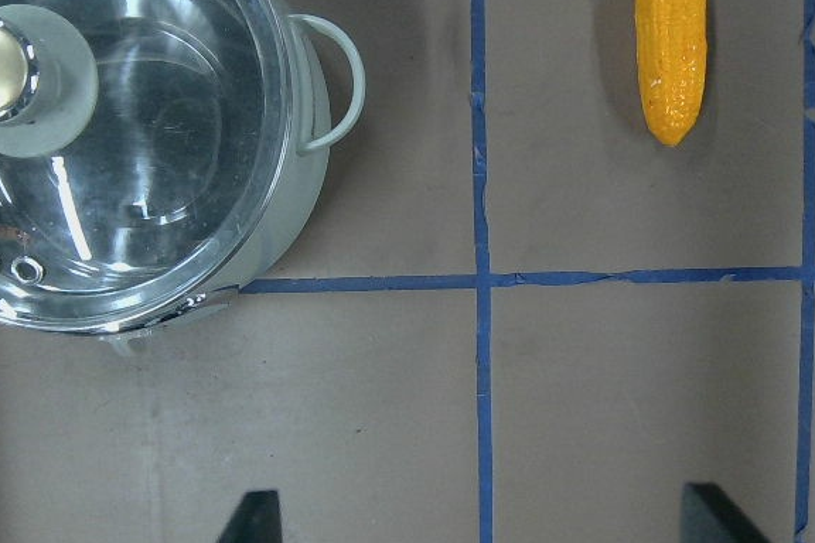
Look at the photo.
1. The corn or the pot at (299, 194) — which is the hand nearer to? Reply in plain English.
The pot is nearest.
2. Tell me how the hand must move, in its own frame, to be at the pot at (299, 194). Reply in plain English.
Go 8.7 cm left, 7.8 cm up and 22.8 cm forward.
